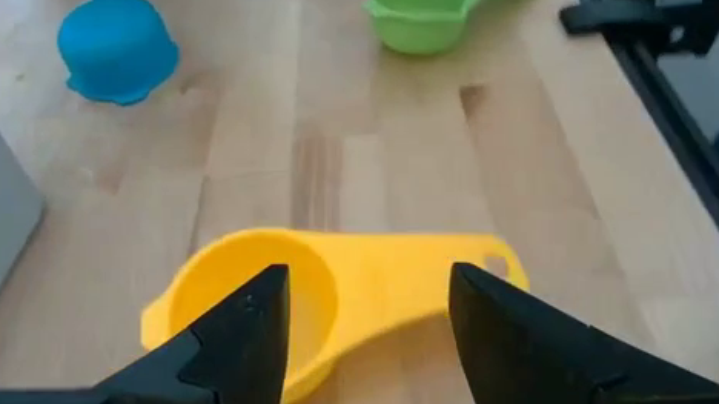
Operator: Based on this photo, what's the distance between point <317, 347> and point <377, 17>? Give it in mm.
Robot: 192 mm
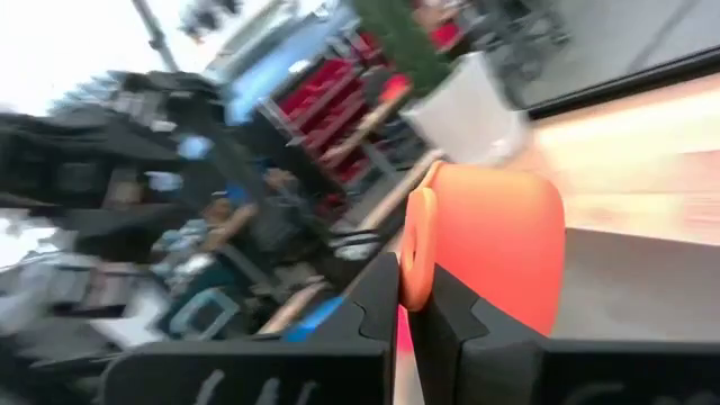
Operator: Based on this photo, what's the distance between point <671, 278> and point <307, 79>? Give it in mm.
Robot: 3915 mm
